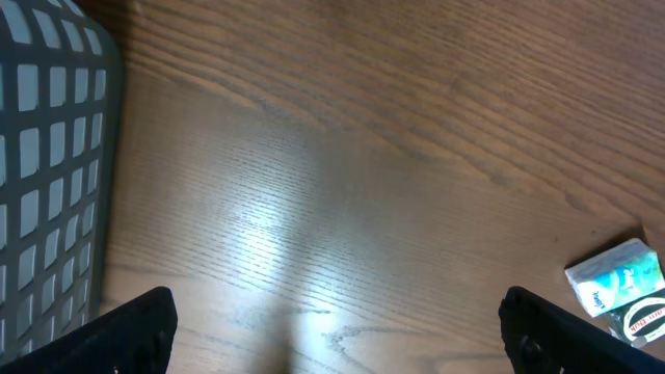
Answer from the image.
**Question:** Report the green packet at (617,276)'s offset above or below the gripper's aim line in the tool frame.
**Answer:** Down 0.149 m

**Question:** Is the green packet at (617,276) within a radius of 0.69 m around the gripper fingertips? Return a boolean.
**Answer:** True

